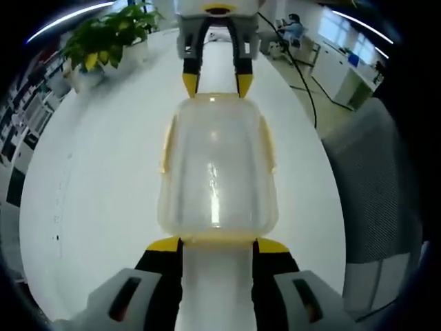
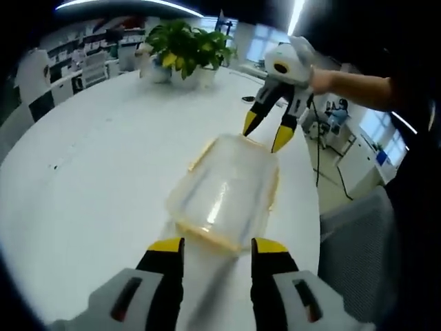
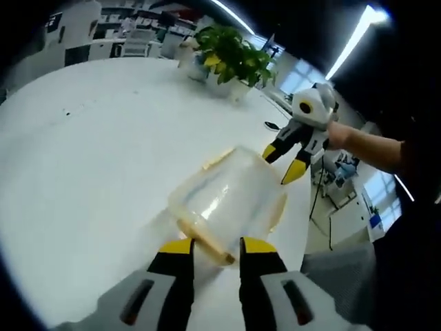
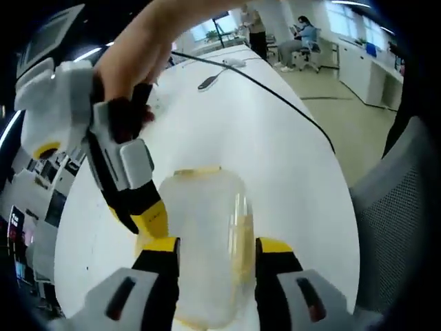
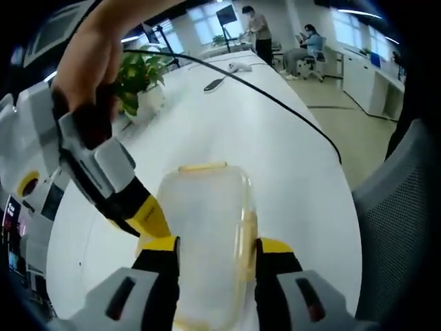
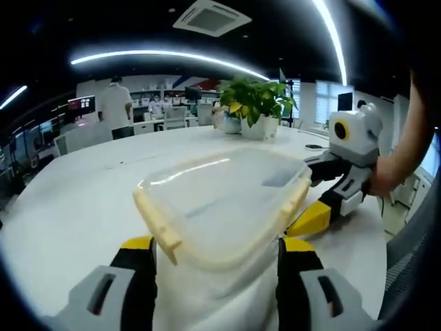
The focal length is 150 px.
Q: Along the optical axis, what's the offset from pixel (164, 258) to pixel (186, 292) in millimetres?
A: -29mm
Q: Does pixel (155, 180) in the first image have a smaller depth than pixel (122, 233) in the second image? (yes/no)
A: no
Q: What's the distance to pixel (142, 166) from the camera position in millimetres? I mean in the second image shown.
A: 246mm
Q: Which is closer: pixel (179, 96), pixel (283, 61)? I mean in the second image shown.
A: pixel (283, 61)
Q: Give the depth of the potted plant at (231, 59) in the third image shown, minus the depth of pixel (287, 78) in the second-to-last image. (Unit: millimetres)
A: -1616mm
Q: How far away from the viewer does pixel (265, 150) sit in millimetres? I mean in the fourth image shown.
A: 249mm
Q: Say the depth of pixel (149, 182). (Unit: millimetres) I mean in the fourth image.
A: 103mm
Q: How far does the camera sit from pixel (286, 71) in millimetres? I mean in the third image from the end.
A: 1966mm
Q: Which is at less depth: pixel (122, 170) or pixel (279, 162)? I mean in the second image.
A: pixel (122, 170)
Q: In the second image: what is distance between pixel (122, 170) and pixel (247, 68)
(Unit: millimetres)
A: 3454mm
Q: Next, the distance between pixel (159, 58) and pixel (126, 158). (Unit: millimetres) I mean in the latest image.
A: 4804mm
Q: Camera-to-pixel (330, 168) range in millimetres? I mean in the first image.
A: 219mm
